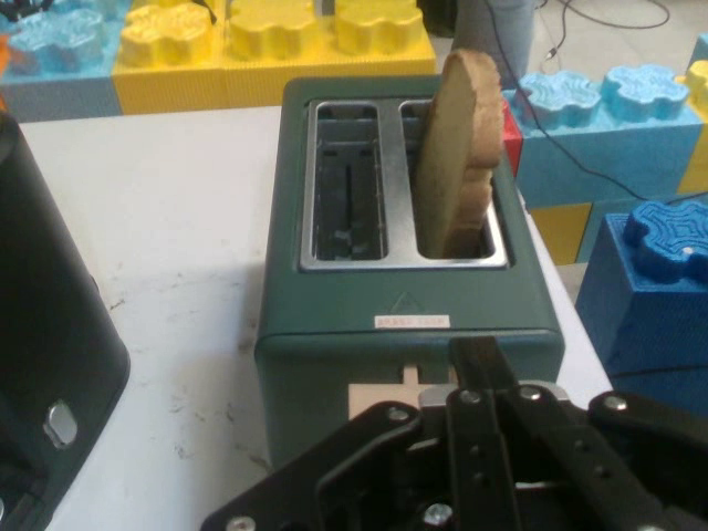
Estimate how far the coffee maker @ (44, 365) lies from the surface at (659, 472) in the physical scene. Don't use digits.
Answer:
thirty-one centimetres
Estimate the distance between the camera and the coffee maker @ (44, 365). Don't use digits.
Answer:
thirty-six centimetres
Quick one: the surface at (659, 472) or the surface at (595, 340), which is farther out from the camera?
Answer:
the surface at (595, 340)
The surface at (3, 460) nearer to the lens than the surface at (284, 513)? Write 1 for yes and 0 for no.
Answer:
0
